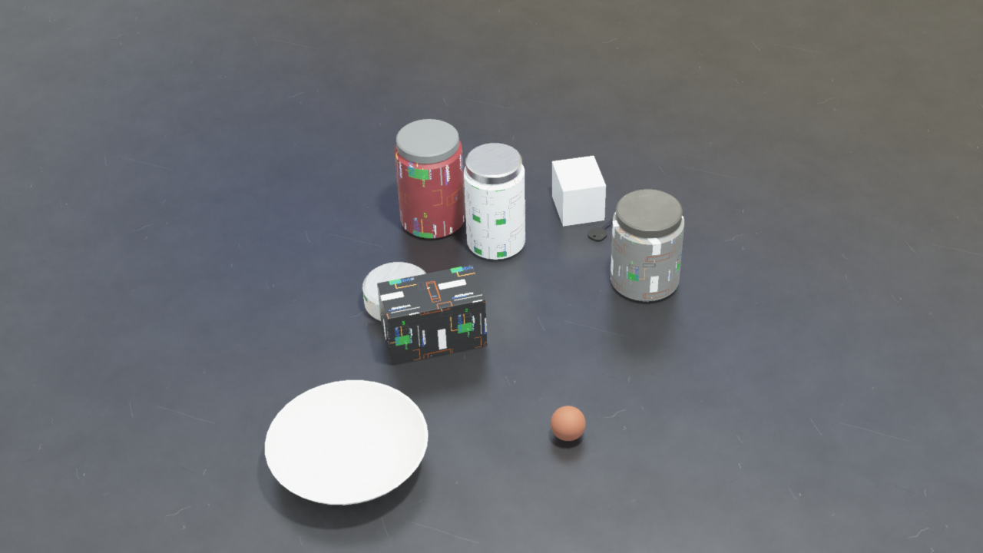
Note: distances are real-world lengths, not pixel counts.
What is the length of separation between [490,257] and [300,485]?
17.15 inches

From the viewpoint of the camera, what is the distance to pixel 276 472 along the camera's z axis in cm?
150.7

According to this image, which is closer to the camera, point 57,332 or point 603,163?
point 57,332

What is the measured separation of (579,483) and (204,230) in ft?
2.184

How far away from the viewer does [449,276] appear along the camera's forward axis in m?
1.673

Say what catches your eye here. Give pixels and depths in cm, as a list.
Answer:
- box (578,190): 182.4 cm
- bowl (346,442): 157.9 cm

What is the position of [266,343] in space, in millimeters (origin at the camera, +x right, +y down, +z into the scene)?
(-279, 83, 1707)

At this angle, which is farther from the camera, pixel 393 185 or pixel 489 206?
pixel 393 185

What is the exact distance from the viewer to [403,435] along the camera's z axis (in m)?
1.571

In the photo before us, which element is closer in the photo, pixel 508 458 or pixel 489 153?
pixel 508 458

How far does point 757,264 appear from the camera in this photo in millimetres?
1793

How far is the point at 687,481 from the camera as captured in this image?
152.9cm

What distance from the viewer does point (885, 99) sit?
2.060 m

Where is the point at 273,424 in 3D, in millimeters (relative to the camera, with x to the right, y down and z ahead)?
(-247, 167, 1555)

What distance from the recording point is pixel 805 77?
2108mm

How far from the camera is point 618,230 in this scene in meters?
1.694

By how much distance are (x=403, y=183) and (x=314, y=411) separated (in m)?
0.356

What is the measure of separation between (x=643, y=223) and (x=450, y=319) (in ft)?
0.863
